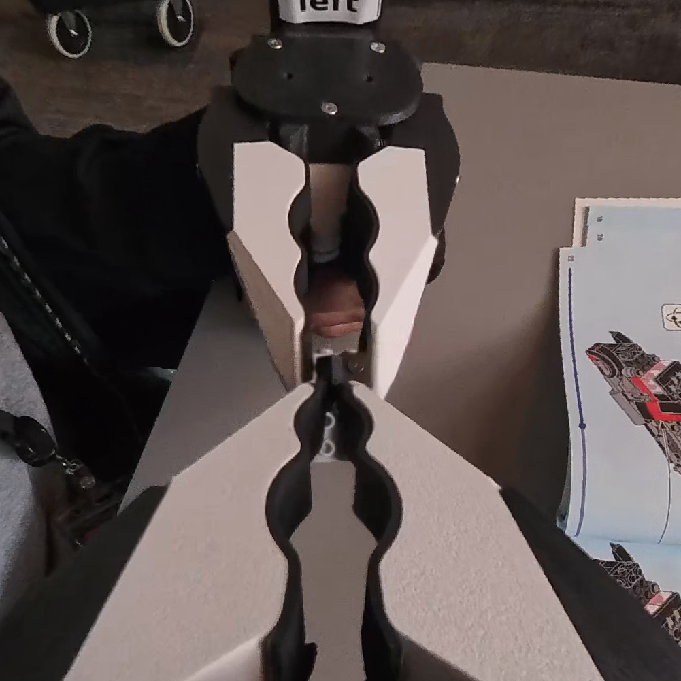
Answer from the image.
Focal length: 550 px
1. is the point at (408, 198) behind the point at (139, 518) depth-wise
Yes
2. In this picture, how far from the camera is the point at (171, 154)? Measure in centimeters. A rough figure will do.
32 cm
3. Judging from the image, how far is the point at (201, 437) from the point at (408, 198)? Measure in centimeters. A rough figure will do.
18 cm
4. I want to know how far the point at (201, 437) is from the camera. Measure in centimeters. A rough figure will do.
31 cm
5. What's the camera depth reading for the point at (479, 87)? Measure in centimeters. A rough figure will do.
37 cm
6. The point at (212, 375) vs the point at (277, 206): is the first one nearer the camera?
No
